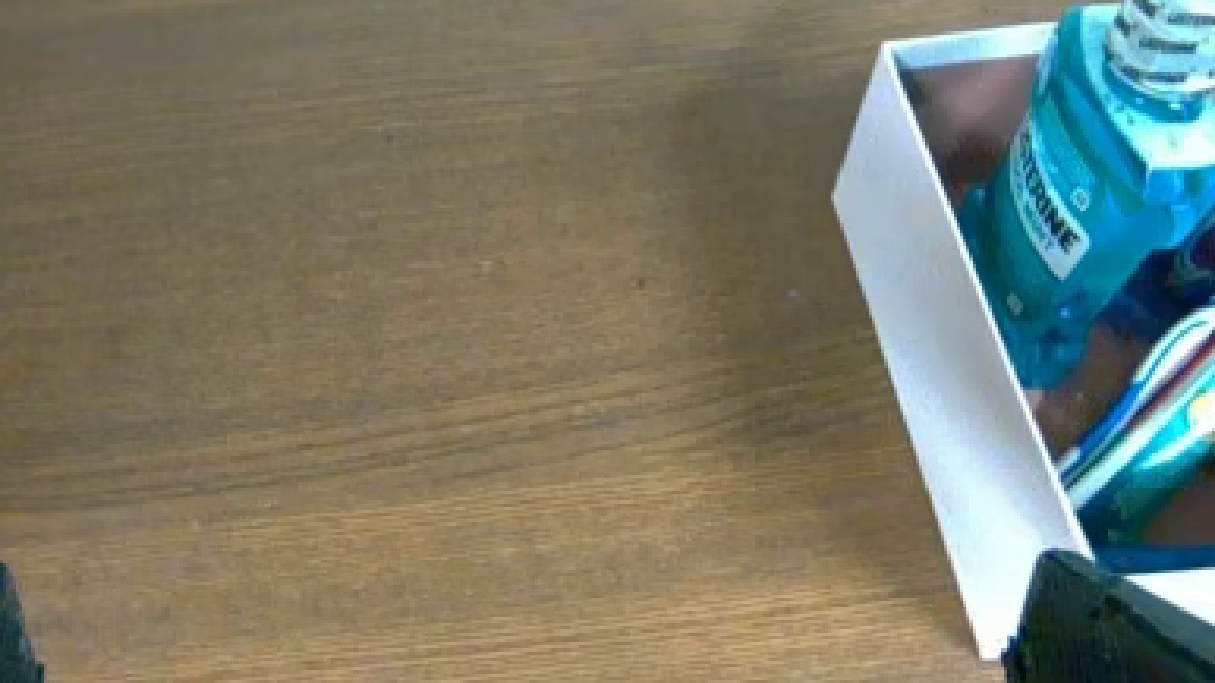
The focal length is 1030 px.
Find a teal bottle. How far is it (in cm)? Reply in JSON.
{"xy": [1100, 196], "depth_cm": 29.3}
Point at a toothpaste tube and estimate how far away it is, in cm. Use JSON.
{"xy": [1128, 479], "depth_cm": 33.5}
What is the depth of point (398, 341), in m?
0.408
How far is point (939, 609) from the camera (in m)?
0.339
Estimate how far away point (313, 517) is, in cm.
37.0
